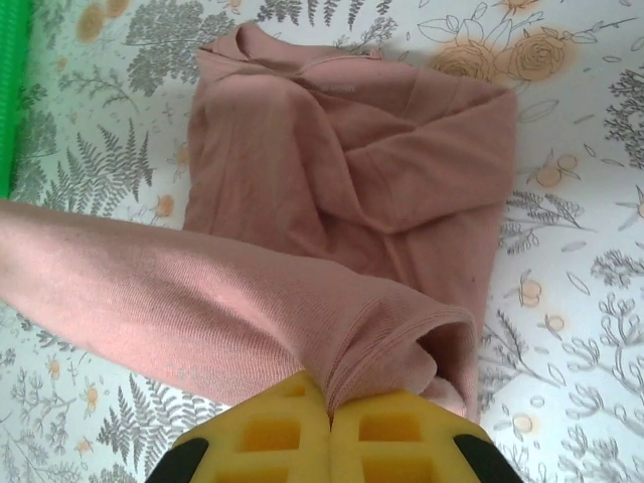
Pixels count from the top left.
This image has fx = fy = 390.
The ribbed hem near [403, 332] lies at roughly 8.4 cm from the camera.
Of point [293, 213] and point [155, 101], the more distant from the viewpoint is point [155, 101].
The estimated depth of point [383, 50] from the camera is 25.1 cm.
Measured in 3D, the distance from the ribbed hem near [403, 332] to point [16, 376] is 46.2 cm.
